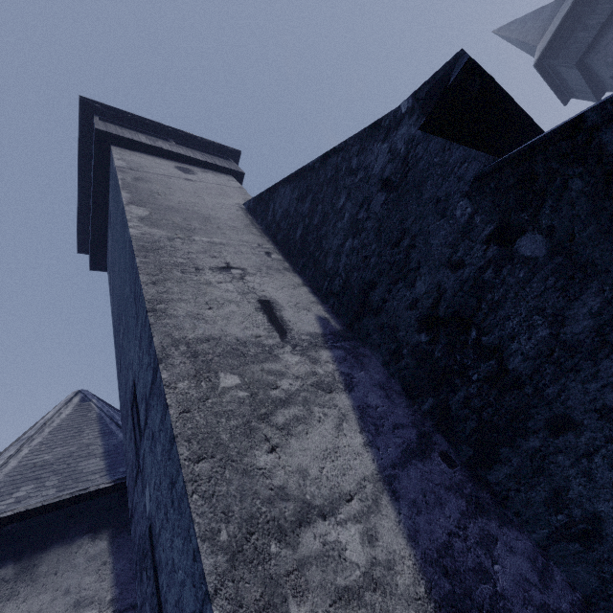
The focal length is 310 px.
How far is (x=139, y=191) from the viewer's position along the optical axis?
5.61 metres

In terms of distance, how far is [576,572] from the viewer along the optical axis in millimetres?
2273

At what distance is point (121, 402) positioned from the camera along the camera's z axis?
5.42 metres

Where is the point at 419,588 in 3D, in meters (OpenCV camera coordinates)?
(0.70, 1.76, 1.91)

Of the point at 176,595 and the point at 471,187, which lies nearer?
the point at 176,595

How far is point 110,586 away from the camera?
4.34m

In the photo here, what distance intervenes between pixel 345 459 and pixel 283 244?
4.05m

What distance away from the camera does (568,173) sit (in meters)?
1.98

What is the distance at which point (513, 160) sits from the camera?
7.38ft

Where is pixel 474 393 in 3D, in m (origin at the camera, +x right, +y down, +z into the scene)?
(1.57, 0.81, 2.86)

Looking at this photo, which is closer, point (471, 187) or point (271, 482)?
point (271, 482)

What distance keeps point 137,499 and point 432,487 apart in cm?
343

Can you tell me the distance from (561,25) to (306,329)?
19085 mm

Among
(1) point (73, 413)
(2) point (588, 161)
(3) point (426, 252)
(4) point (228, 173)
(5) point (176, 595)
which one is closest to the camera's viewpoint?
(2) point (588, 161)

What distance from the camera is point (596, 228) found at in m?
2.00

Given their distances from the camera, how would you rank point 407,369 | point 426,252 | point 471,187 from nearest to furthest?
point 471,187 < point 426,252 < point 407,369

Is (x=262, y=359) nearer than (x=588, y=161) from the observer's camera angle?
No

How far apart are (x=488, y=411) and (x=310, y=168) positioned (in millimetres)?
4135

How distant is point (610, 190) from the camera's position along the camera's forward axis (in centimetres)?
182

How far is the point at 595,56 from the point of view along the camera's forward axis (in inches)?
499

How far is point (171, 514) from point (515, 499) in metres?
2.77

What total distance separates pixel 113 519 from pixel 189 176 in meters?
7.09

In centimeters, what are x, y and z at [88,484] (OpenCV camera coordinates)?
(-369, 301, 519)
